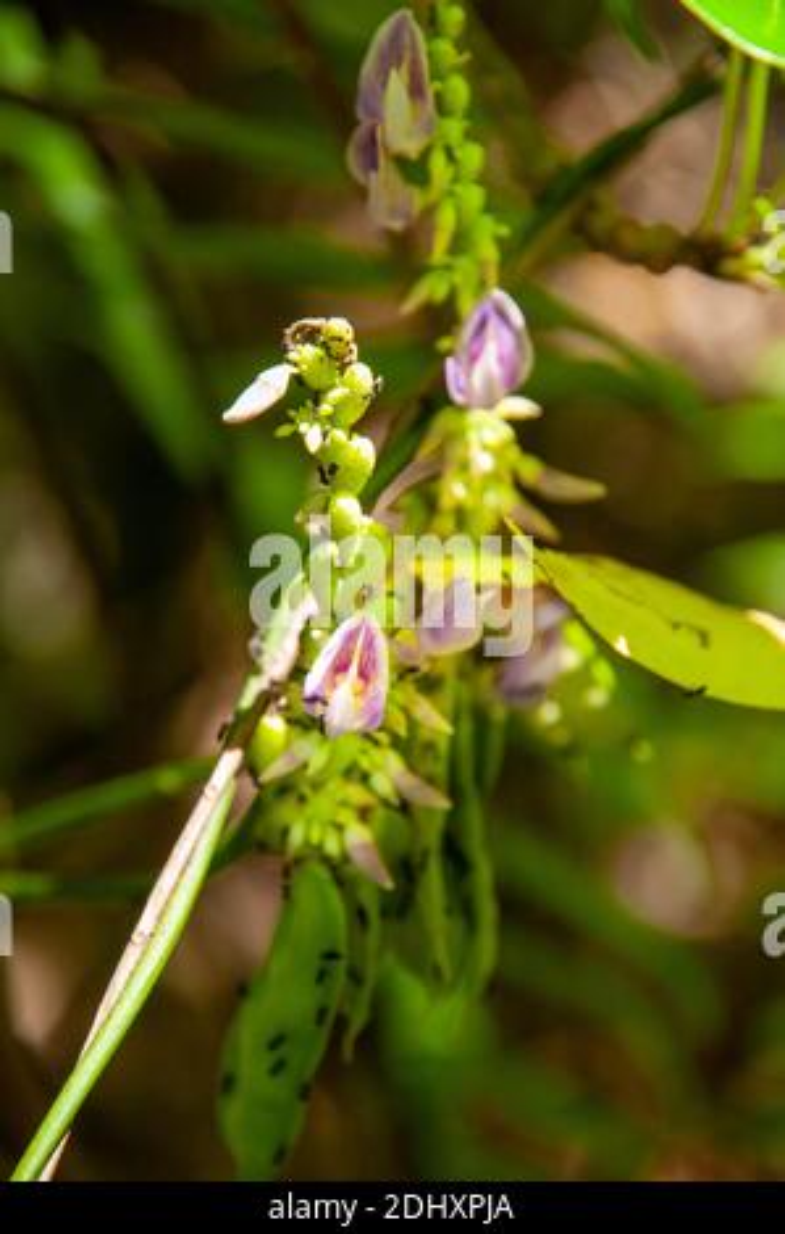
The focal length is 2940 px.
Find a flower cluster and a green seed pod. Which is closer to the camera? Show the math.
Flower cluster: pixel (321, 410), depth ≈ 30.3 cm
Green seed pod: pixel (284, 1027), depth ≈ 34.7 cm
Compare the depths: 30.3 < 34.7
Answer: flower cluster
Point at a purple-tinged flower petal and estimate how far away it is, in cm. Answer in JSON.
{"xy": [397, 85], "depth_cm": 33.7}
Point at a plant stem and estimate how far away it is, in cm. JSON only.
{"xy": [140, 964], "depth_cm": 30.7}
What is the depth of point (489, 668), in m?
0.37
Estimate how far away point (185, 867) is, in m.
0.32
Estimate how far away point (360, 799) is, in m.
0.34
